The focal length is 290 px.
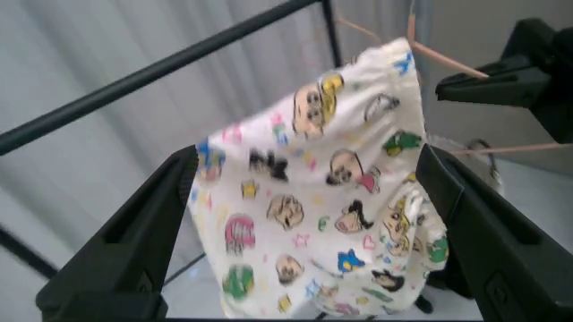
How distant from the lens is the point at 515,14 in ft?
3.952

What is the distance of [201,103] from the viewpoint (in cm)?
130.1

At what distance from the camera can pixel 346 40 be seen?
1585 millimetres

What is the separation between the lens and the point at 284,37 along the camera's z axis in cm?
140.6

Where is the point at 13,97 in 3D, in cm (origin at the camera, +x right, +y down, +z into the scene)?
(-86.9, -20.9, 92.2)

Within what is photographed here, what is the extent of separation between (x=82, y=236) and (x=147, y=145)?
1.510 ft

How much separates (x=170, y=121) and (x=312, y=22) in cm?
85.6

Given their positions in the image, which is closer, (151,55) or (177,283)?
(151,55)

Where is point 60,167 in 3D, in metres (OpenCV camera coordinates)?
(-0.836, 0.017, 1.071)

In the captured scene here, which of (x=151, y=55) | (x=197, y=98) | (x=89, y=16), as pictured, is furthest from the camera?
(x=197, y=98)

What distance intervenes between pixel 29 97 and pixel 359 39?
151.4 centimetres

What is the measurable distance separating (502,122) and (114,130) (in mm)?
1781

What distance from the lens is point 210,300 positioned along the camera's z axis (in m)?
1.395

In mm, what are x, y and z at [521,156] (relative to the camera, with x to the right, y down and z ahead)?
(1168, -35, 1431)

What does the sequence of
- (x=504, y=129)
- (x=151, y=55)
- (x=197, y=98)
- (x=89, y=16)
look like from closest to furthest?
(x=89, y=16) < (x=151, y=55) < (x=197, y=98) < (x=504, y=129)

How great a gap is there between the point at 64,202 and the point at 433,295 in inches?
57.98

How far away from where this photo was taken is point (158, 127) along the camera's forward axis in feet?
4.040

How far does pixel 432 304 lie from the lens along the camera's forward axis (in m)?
1.091

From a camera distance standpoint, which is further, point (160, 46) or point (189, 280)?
point (189, 280)

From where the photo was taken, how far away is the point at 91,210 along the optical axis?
1196 mm

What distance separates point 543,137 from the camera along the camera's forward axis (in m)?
1.328

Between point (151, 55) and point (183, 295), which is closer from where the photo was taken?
point (151, 55)

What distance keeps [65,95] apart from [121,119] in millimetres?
191
